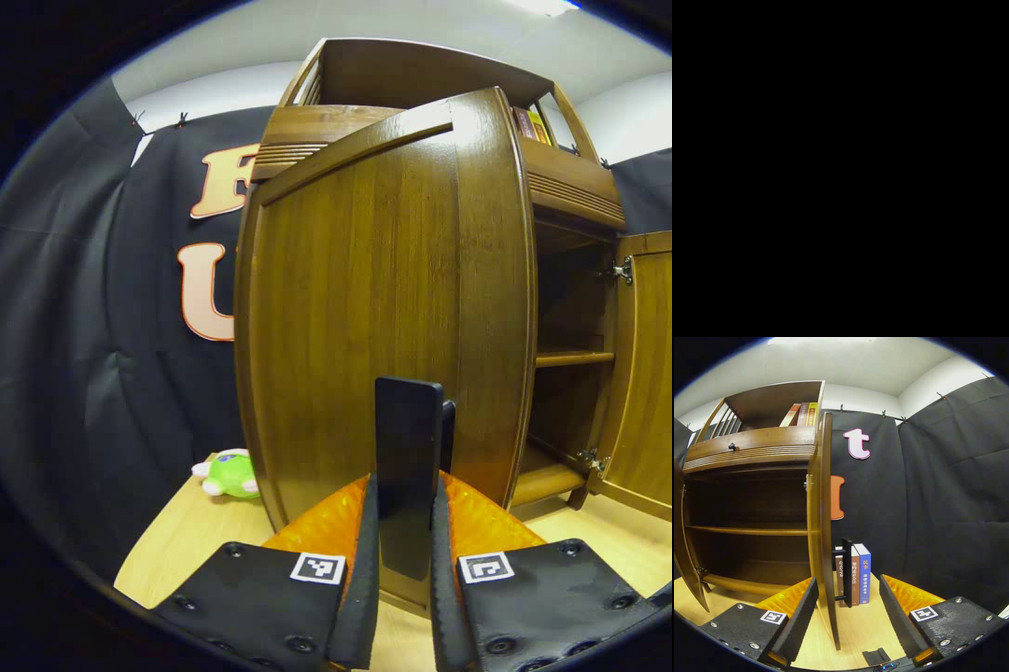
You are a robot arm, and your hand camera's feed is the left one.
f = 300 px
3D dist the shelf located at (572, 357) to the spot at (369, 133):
405 millimeters
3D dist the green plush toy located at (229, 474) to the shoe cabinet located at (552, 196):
797 millimeters
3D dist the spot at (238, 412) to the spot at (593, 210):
1028 millimeters
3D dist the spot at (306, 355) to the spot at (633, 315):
463 millimeters
